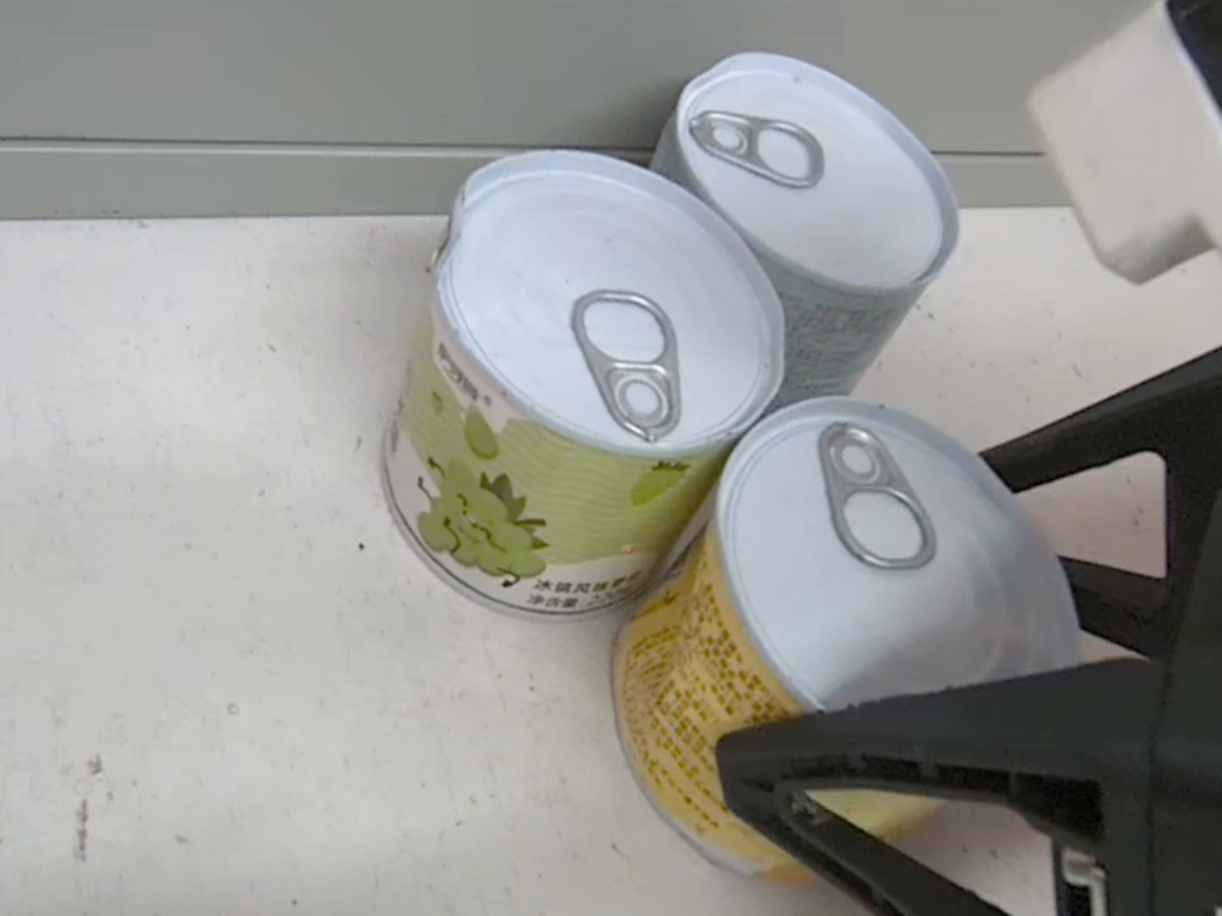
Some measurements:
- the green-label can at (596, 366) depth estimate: 8.4 inches
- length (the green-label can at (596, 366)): 3.7 inches
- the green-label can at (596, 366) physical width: 2.5 inches
